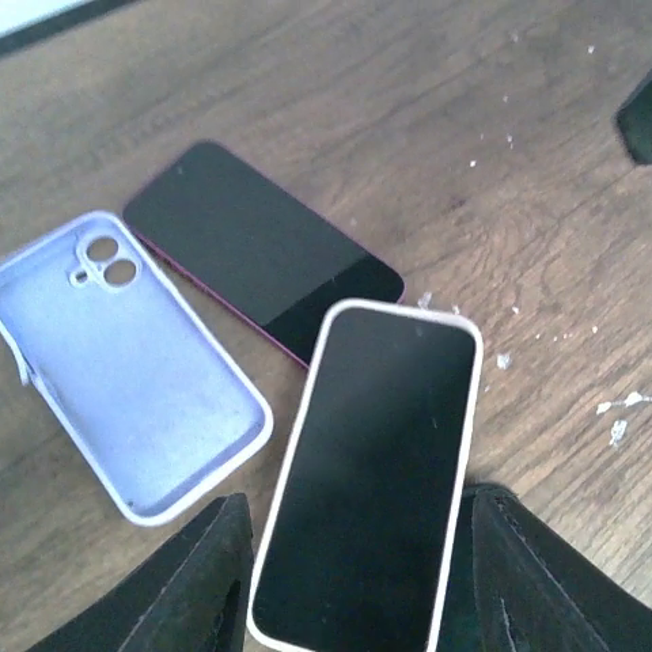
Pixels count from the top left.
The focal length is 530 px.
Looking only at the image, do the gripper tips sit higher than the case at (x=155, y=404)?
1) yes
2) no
2
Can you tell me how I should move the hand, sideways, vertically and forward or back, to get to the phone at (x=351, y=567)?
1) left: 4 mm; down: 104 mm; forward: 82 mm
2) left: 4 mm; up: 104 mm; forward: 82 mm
1
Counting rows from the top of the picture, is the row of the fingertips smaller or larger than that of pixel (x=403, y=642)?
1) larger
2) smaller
2
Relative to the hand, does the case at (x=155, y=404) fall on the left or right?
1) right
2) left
2
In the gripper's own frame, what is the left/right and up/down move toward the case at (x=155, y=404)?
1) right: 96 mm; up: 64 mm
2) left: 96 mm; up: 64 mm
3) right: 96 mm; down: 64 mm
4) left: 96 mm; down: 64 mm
4
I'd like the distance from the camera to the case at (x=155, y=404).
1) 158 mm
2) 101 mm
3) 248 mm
3
